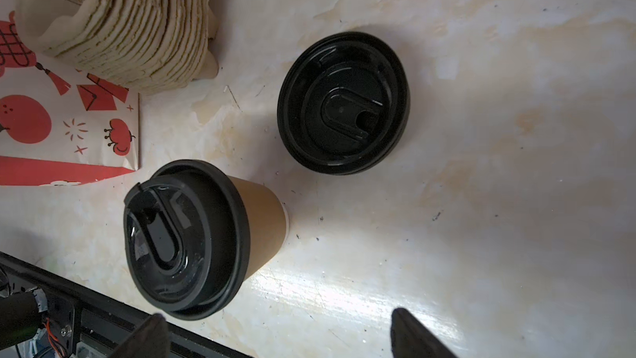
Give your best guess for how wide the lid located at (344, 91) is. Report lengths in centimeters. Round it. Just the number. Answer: 9
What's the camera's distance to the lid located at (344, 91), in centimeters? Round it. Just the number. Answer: 19
